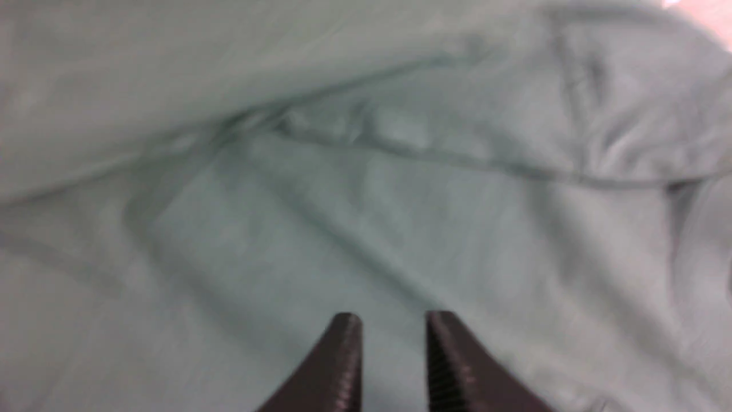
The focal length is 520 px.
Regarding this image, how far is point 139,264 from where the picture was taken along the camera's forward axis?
0.28 m

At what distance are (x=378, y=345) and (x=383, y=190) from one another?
0.277 feet

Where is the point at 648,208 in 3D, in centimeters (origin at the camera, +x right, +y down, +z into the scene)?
(14.2, -0.4, 27.4)

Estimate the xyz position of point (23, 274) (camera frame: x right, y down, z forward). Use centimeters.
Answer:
(-19.7, 3.3, 29.1)

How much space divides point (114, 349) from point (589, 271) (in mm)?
249

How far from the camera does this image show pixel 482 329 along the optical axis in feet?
0.86

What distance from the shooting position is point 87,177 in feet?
0.98

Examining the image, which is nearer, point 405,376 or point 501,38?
point 405,376

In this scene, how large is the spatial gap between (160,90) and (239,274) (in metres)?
0.12

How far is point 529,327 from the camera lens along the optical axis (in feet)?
0.85

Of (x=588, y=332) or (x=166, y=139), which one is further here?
(x=166, y=139)

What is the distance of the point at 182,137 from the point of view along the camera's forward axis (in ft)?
0.99

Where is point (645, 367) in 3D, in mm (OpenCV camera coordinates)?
(130, 73, 252)

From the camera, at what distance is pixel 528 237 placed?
0.27m

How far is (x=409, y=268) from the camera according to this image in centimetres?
27.3

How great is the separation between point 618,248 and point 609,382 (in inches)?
2.63

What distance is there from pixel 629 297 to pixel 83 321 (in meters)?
0.28

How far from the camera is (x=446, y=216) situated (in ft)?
0.92

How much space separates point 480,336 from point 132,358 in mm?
179

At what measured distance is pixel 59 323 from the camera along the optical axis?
0.917 ft
